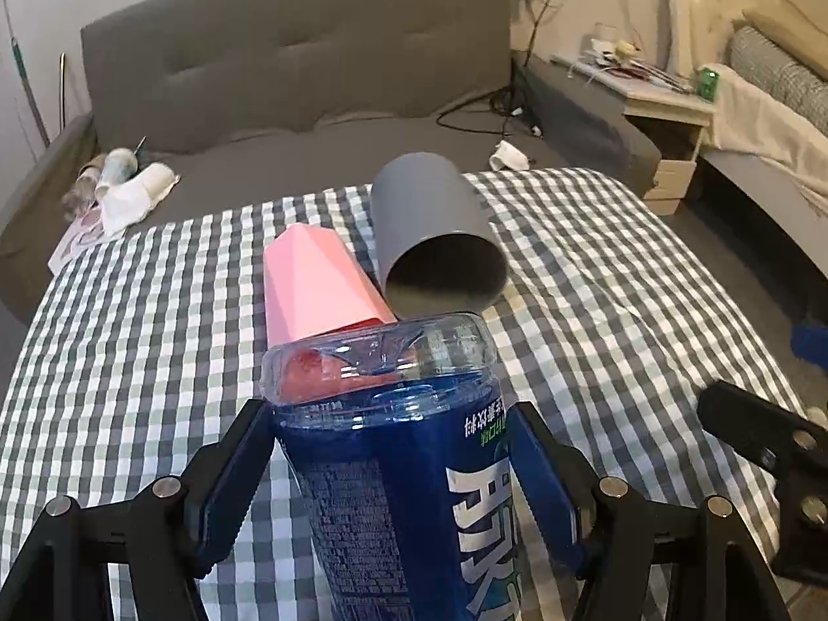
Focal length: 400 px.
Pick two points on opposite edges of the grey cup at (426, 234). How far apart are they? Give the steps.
True size ≈ 6.3 cm
Edges: (375, 240), (490, 228)
Size in the image = √((490 - 375)² + (240 - 228)²) = 116 px
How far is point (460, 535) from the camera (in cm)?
8.4
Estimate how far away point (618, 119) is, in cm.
69.3
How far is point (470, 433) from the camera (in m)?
0.091
